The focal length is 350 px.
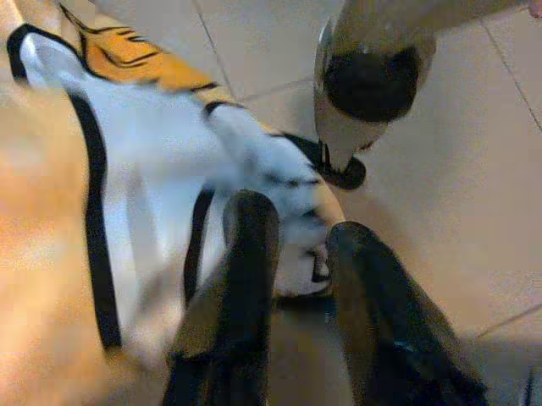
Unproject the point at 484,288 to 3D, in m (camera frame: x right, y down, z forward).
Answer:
(0.384, 0.156, 0.623)

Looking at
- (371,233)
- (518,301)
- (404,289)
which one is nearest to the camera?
(404,289)

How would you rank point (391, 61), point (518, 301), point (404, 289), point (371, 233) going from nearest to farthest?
point (404, 289) < point (371, 233) < point (391, 61) < point (518, 301)

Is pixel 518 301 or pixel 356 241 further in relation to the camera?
pixel 518 301

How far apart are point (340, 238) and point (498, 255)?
67.9 centimetres

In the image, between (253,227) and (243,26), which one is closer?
(253,227)

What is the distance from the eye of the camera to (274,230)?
0.099 metres

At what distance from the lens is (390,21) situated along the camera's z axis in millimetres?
250

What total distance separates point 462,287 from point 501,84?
417 millimetres

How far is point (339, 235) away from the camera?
96 millimetres

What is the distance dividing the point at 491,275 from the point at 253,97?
545 mm

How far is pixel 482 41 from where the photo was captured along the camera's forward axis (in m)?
0.705

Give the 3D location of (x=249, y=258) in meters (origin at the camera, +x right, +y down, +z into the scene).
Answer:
(-0.005, 0.012, 0.073)

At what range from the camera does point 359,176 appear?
0.614 meters

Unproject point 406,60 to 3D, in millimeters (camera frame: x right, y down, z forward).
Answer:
(111, -118, 285)

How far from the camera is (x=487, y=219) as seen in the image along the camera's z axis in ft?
2.115

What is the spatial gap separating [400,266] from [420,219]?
60.5 centimetres

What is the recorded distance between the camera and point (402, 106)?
0.301 meters

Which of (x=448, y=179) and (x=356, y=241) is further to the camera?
(x=448, y=179)

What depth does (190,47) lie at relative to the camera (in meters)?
0.646

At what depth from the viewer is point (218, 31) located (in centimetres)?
65.6
